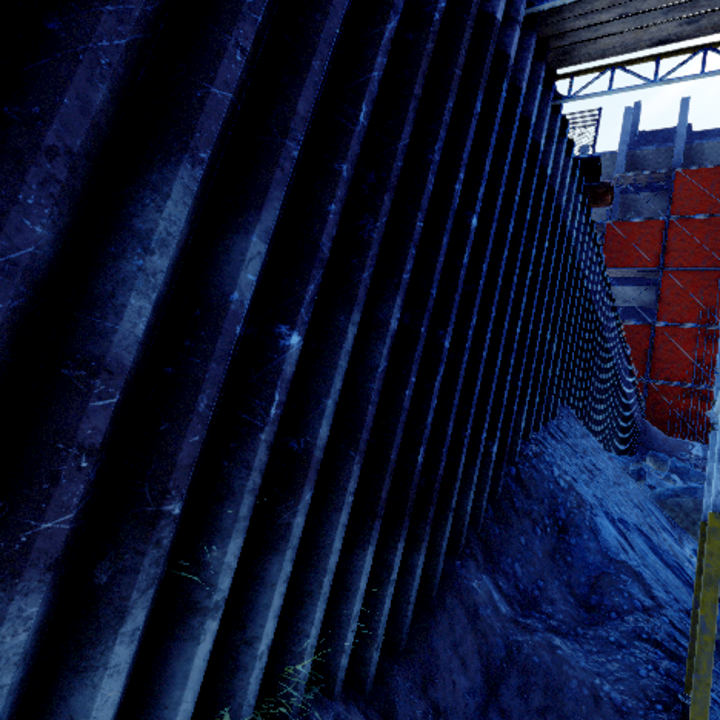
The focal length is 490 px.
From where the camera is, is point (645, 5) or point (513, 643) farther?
point (645, 5)

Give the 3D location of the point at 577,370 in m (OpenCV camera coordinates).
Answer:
(4.51, 0.19, 10.16)

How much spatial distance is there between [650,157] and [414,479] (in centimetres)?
4569

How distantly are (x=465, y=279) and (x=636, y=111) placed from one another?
5083 cm

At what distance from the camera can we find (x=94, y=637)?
218cm

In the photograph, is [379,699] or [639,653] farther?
[639,653]

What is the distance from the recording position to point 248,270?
2578 mm

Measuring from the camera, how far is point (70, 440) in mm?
1951

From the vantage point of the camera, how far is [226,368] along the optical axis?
2564 millimetres

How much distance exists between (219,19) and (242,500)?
8.00 feet

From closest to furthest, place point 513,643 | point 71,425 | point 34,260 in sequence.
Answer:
point 34,260
point 71,425
point 513,643

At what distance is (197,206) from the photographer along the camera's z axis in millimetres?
2385

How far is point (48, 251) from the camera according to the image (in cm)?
186

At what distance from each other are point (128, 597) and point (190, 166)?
1.95 m

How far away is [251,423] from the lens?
2789 millimetres

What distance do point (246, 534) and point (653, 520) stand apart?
24.9 feet

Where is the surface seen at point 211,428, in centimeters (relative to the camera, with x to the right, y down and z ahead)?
(-80, 36, 267)

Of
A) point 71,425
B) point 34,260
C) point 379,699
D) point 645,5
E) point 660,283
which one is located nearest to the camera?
point 34,260

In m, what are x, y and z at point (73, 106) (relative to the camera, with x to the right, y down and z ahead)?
(-1.06, -0.94, 1.81)

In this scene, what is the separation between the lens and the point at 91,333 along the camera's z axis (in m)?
2.02

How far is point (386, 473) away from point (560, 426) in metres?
5.70

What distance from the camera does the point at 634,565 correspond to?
20.3ft

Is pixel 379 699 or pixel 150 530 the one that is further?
pixel 379 699
